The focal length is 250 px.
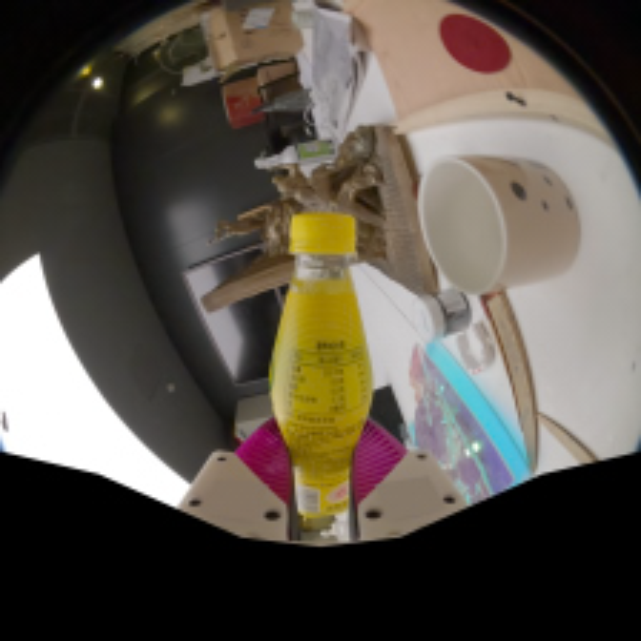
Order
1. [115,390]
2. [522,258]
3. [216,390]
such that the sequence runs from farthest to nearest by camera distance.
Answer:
[216,390], [115,390], [522,258]

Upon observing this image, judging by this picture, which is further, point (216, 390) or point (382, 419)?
point (216, 390)

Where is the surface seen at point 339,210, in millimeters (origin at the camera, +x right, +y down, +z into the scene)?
(28, -166, 356)

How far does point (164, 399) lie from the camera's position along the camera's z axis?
85.67 inches

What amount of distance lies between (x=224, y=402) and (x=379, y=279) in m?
3.183

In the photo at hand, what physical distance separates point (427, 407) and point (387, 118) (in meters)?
0.491

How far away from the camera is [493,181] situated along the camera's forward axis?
0.081 m

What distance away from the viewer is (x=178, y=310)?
2.498 metres

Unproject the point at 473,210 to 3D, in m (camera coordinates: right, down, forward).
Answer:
(0.110, -0.079, 0.143)

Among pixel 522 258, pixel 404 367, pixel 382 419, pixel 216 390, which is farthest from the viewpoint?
pixel 216 390

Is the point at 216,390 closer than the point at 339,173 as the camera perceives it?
No

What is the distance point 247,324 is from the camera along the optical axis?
259.4 cm

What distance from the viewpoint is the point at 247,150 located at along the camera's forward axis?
185.2cm

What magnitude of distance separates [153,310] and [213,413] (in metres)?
1.639

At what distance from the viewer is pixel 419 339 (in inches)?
18.29

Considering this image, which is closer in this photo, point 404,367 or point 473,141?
point 473,141

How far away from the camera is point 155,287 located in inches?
92.11

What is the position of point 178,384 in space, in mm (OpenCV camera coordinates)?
(-1672, 768, 2532)

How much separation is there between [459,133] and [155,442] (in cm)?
275.5

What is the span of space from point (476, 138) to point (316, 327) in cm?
22.5

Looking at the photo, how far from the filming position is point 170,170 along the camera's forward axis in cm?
179.7

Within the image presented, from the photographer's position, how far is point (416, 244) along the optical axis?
305mm

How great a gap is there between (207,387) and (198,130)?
308.8 cm
